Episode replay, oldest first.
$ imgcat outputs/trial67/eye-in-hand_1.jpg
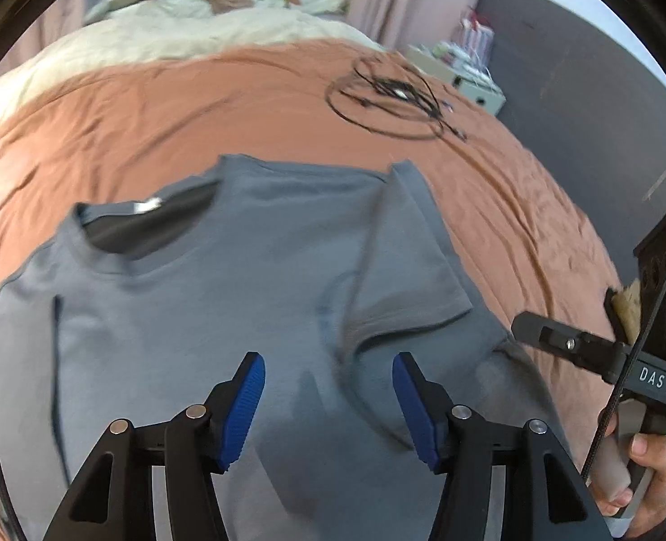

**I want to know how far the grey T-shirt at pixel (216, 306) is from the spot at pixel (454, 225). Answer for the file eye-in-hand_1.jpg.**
9.8 in

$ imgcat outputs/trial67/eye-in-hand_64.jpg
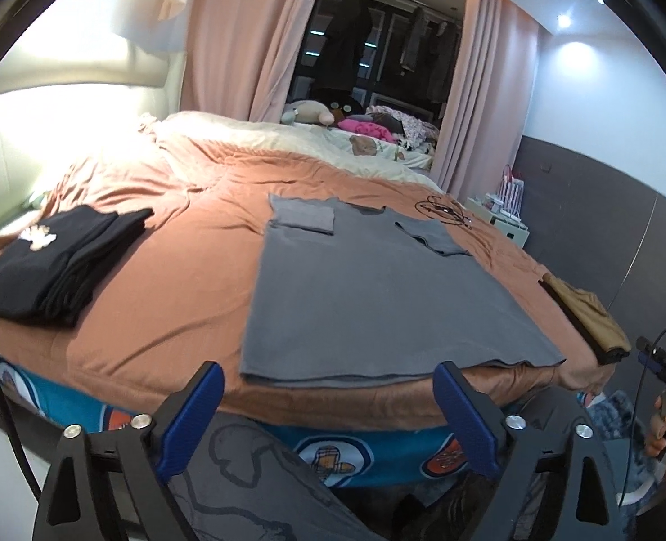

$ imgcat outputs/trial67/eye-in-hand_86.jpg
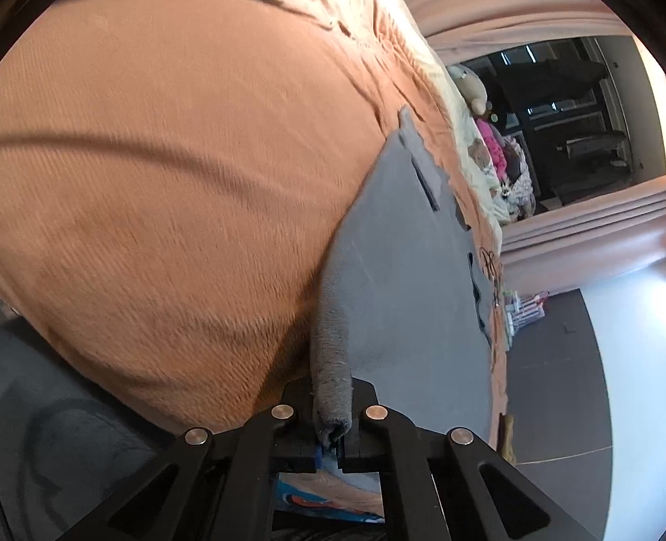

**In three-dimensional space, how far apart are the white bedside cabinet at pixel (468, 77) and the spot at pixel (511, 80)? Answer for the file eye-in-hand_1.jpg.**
12.7 in

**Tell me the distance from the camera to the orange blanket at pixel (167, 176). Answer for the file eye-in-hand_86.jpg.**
3.8 in

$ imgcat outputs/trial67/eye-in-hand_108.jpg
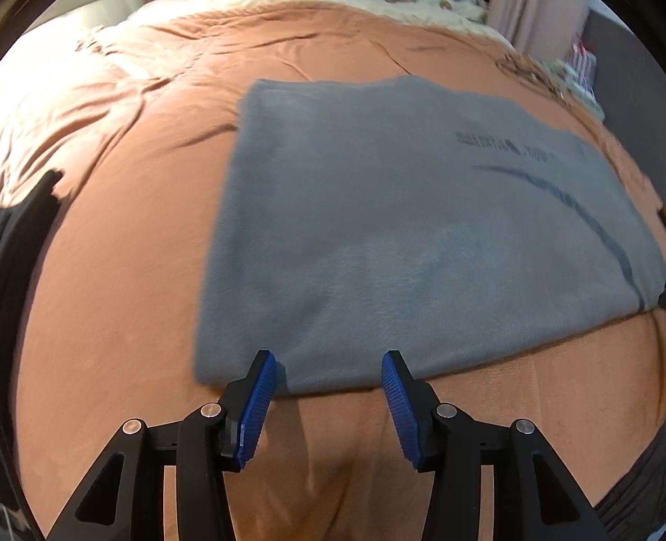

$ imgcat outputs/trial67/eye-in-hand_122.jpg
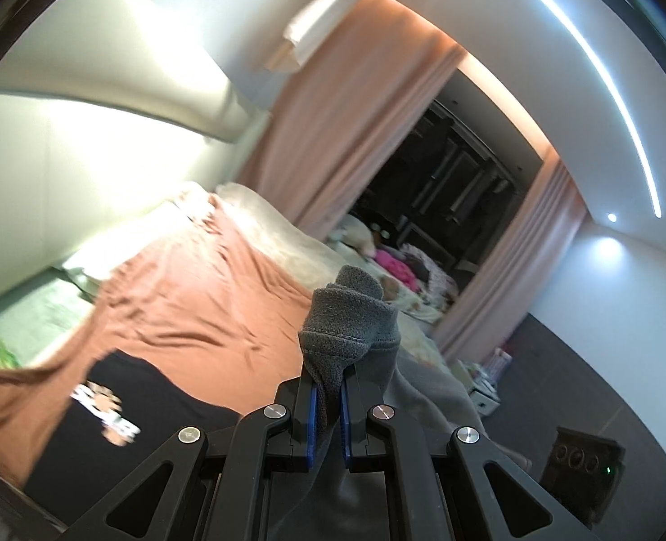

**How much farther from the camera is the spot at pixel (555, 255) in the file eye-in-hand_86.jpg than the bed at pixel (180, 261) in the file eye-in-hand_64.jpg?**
41.5 in

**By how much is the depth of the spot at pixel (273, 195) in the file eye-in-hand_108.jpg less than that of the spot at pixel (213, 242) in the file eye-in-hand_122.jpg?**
26.1 in

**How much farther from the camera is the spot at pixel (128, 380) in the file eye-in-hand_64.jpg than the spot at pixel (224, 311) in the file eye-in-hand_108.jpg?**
2.9 in

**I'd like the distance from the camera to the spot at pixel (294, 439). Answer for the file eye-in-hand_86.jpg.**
2.7 in

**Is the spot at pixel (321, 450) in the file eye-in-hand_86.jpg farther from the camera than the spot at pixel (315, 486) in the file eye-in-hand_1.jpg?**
no

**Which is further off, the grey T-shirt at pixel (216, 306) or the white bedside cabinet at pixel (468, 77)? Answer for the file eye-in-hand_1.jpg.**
the white bedside cabinet

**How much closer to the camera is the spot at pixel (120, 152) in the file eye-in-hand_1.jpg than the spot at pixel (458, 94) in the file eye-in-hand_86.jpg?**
38.5 in

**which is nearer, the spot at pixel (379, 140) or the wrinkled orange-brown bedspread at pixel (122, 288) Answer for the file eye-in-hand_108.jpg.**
the wrinkled orange-brown bedspread at pixel (122, 288)

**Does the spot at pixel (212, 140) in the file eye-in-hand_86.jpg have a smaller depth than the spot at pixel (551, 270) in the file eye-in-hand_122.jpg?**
yes

